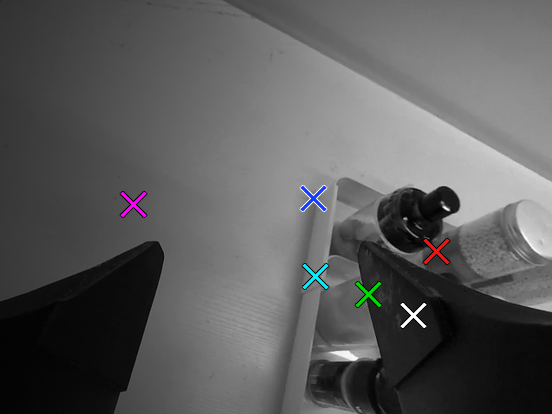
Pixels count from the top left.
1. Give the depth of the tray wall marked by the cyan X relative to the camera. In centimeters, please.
32.9
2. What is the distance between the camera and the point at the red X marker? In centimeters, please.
35.5
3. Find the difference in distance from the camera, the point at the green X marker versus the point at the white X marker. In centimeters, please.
4.2
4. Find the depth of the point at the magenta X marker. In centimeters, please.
32.2
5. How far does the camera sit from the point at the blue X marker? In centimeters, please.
40.4
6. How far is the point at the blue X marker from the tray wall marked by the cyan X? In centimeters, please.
10.9
